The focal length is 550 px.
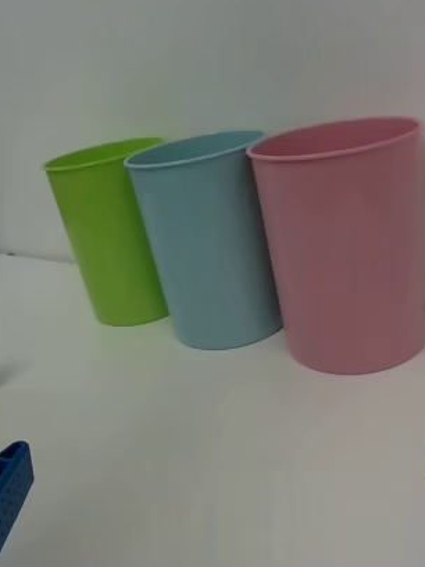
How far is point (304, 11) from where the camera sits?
1.725 ft

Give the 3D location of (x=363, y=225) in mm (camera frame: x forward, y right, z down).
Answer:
(451, 125, -48)

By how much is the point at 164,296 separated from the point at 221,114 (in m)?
0.228

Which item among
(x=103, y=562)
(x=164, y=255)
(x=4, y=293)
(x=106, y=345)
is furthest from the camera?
(x=4, y=293)

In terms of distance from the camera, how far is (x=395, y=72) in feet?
1.643

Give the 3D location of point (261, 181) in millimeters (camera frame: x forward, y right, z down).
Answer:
(486, 44, -90)

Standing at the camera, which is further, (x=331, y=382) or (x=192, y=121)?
(x=192, y=121)

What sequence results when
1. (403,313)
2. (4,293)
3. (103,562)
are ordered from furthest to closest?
1. (4,293)
2. (403,313)
3. (103,562)

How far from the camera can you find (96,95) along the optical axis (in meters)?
0.757

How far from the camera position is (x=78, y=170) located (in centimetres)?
64.5

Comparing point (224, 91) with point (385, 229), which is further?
point (224, 91)

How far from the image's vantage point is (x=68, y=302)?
0.859m

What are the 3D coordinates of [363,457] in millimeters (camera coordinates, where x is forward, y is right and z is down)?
(422, 118, 137)

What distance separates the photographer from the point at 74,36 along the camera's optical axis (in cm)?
73.6

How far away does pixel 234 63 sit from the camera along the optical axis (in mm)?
606

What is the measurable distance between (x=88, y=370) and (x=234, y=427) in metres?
0.230

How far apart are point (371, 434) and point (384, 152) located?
0.228 metres

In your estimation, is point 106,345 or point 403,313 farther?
point 106,345

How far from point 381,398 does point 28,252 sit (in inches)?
31.30

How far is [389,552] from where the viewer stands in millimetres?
345

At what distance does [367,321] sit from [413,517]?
7.18 inches

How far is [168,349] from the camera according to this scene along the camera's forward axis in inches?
25.83

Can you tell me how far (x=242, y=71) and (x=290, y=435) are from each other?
39.1 centimetres
